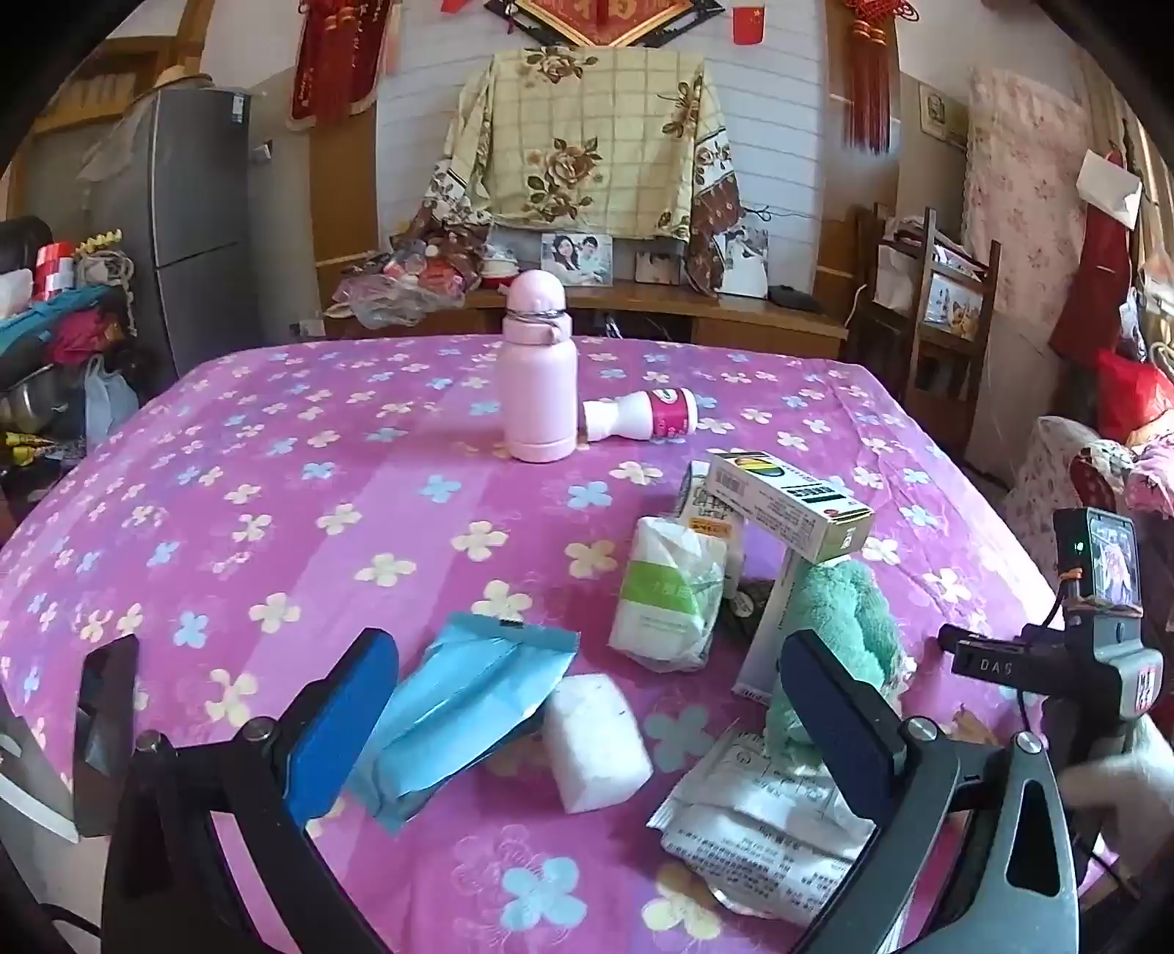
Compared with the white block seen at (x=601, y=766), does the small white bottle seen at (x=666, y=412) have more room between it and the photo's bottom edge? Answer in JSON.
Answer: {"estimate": "yes"}
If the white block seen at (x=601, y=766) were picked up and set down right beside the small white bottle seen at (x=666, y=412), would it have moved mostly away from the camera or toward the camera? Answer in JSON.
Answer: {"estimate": "away from the camera"}
